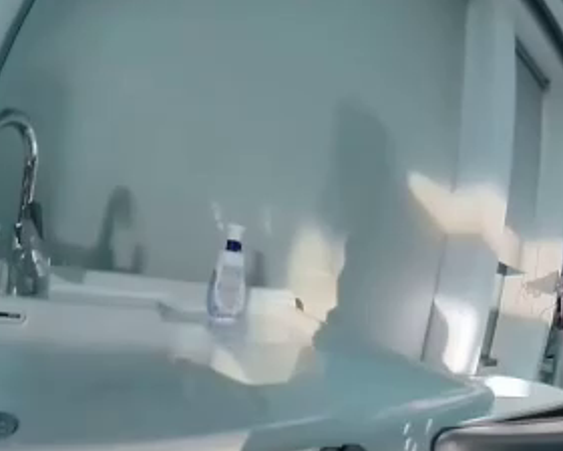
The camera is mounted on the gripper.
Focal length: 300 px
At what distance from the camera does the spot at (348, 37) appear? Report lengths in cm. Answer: ~96.3 cm
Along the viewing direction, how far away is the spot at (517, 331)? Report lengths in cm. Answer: ~147.1 cm
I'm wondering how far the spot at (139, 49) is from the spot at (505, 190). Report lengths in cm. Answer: ~136.1 cm
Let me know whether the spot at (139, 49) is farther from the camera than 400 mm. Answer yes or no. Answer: yes
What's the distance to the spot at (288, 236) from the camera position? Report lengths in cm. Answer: ~84.4 cm
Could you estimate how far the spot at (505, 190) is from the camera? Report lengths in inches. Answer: ~43.8 in
